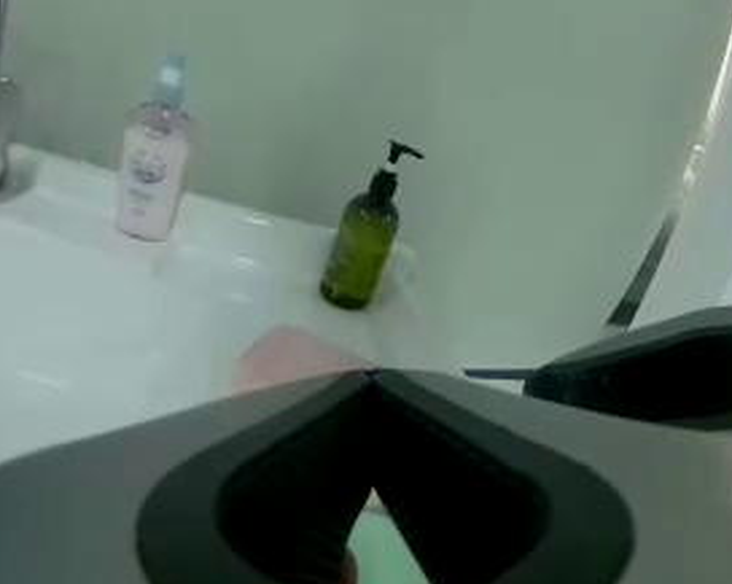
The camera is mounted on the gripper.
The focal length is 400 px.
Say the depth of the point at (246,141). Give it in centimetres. 59.4 cm
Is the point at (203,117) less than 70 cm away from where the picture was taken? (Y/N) Y
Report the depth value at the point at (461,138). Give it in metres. 0.673 m
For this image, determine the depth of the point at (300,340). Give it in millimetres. 341 mm
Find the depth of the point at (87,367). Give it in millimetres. 375 mm
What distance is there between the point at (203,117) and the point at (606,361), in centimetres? 61.1 cm
